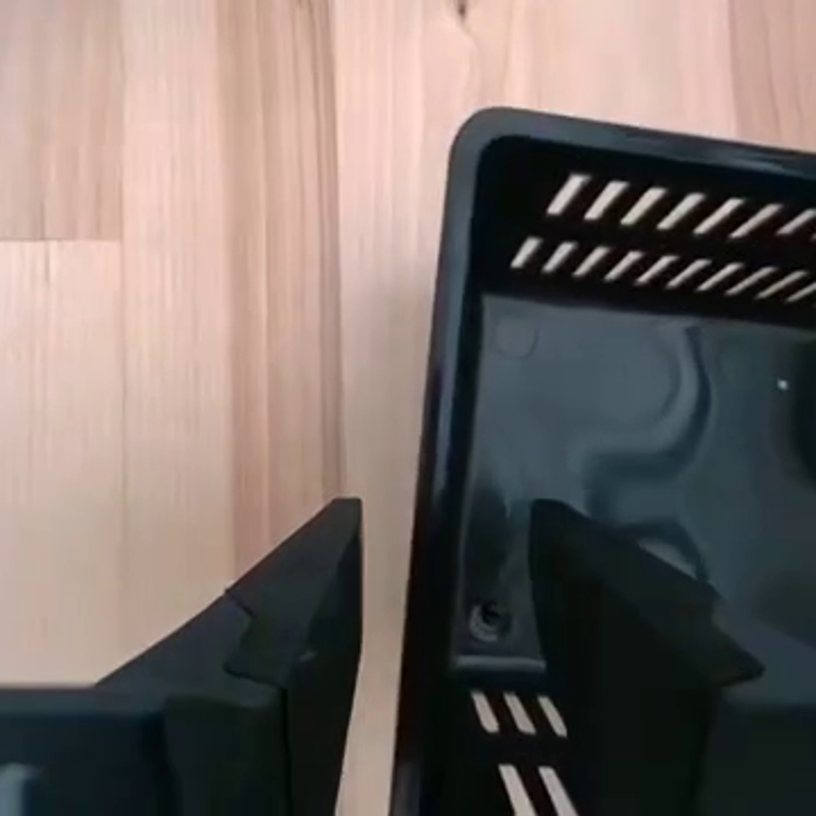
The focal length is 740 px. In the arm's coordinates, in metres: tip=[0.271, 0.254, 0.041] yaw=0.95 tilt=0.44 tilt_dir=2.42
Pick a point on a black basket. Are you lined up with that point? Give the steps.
Black basket: at (771, 352)
Spot straight below the gripper: (421, 513)
Gap right in the image ≈ 0.078 m
Gap up in the image ≈ 0.036 m
Image right, in the arm's axes = (cos(yaw), sin(yaw)) = (cos(0.95), sin(0.95)) = (0.582, 0.813)
Image up, in the arm's axes = (-sin(yaw), cos(yaw)) = (-0.813, 0.582)
Move = gap right × image right + gap up × image up = 0.078 × (0.582, 0.813) + 0.036 × (-0.813, 0.582) = (0.016, 0.084) m
New position = tip + move = (0.271, 0.254) + (0.016, 0.084) = (0.287, 0.338) m
Distance to move = √(0.016² + 0.084²) = 0.086 m
Lined up (within 0.02 m)? 0.086 ≥ 0.02, so no
